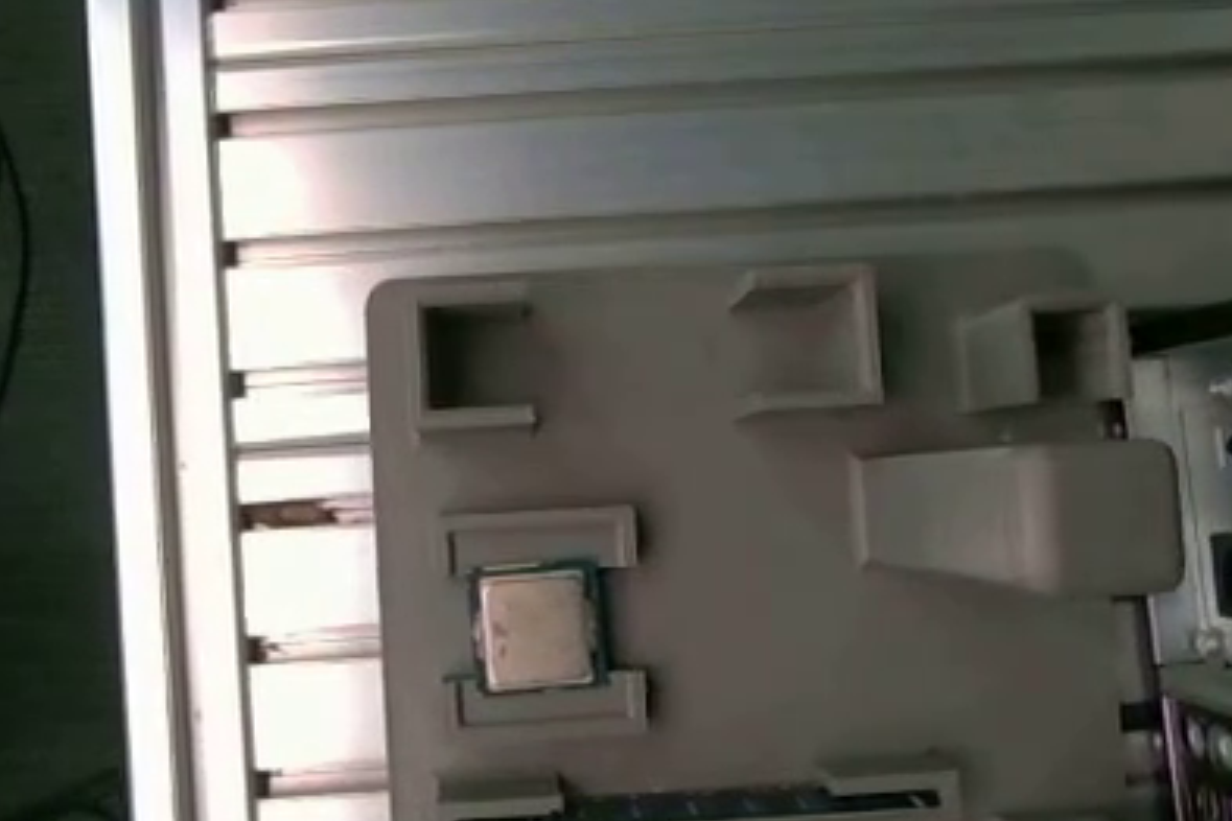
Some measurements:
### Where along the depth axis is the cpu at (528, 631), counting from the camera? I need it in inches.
13.9 inches

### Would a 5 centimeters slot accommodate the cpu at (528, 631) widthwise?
yes

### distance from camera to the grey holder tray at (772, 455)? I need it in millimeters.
369 millimeters

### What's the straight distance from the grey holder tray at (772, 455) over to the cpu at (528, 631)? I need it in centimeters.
8.9 centimeters

